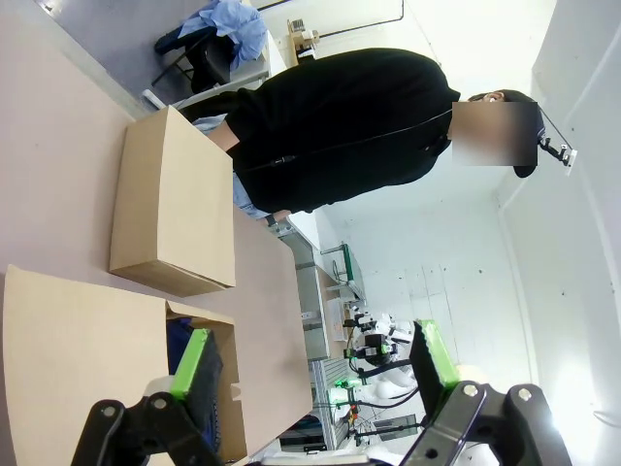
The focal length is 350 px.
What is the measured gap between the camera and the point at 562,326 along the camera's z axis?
247.2cm

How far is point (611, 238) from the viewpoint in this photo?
6.030 ft

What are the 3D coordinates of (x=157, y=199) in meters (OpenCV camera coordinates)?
(-0.188, -0.048, 0.405)

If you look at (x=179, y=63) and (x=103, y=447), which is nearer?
(x=103, y=447)

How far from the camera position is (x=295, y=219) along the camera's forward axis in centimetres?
157.2

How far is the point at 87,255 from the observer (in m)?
0.37

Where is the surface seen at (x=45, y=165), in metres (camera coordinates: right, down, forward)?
(-0.307, -0.084, 0.319)

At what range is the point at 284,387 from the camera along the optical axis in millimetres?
920

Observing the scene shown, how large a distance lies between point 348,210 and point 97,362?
3.58 m

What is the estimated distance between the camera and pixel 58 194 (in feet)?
1.11

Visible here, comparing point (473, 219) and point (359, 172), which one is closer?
point (359, 172)

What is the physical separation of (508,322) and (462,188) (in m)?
1.49

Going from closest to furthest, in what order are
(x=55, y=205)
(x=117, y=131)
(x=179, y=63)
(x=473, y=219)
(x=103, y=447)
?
(x=103, y=447) → (x=55, y=205) → (x=117, y=131) → (x=179, y=63) → (x=473, y=219)

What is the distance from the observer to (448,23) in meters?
2.09

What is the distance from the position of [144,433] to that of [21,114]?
1.297 ft

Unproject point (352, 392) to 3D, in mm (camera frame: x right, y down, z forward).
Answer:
(265, 970, 2060)

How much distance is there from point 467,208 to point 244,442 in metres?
3.69

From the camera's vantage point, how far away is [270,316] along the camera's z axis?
94.2cm

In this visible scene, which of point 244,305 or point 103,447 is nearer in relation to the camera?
point 103,447

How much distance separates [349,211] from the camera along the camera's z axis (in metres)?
3.78

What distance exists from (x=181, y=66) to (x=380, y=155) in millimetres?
1888

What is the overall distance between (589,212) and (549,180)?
582 millimetres

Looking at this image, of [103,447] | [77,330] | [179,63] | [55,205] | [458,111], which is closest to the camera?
[103,447]
